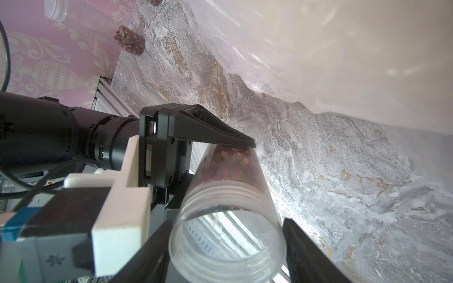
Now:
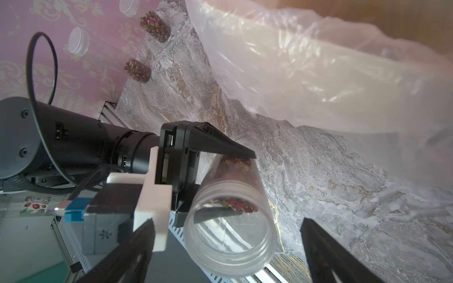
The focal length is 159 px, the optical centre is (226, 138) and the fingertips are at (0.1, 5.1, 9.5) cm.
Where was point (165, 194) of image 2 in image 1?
[139, 201]
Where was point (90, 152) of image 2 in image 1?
[51, 147]
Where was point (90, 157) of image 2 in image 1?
[53, 152]
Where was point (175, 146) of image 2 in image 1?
[158, 135]
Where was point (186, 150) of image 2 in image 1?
[172, 139]
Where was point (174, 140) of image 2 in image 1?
[157, 128]
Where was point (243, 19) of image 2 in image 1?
out of view
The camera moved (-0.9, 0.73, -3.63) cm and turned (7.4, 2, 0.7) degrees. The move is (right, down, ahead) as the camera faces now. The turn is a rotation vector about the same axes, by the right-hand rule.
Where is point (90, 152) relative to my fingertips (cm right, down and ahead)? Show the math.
In image 1: (51, 147)
Lens distortion: small
Corrected for the turn = (51, 147) rotated by (-7.4, -2, -0.7) degrees = (35, 171)
Disparity in x = 35 - 90 = -55 px
Pixels from centre = 35 - 226 = -191 px
Depth = (focal length · move right - pixels from centre · move ahead) / disparity = (159 · (-0.9) - (-191) · (-3.63)) / (-55) = (-143.1 - 693.33) / (-55) = -836.43 / (-55) = 15.2 cm
Right of the camera = (x - centre x) · depth / focal length = (90 - 226) · 15.2 / 159 = -13.0 cm
Down from the camera = (y - centre y) · depth / focal length = (152 - 138) · 15.2 / 159 = 1.3 cm
Offset = (right, down, depth) - fingertips = (-13.0, 1.3, 15.2) - (0.1, 5.1, 9.5) = (-13.1, -3.8, 5.7) cm
If I closed now, would that point be between the fingertips? no
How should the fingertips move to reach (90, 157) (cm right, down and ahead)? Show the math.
In image 1: (53, 152)
Lens distortion: small
Corrected for the turn = (53, 152) rotated by (-7.4, -2, -0.7) degrees = (37, 176)
Disparity in x = 37 - 90 = -53 px
Pixels from centre = 37 - 226 = -189 px
Depth = (focal length · move right - pixels from centre · move ahead) / disparity = (159 · (-0.9) - (-189) · (-3.63)) / (-53) = (-143.1 - 686.07) / (-53) = -829.17 / (-53) = 15.6 cm
Right of the camera ≈ -13.4 cm
Down from the camera ≈ 1.7 cm
Offset = (right, down, depth) - fingertips = (-13.4, 1.7, 15.6) - (0.1, 5.1, 9.5) = (-13.5, -3.4, 6.1) cm
If I closed now, would that point be between the fingertips? no
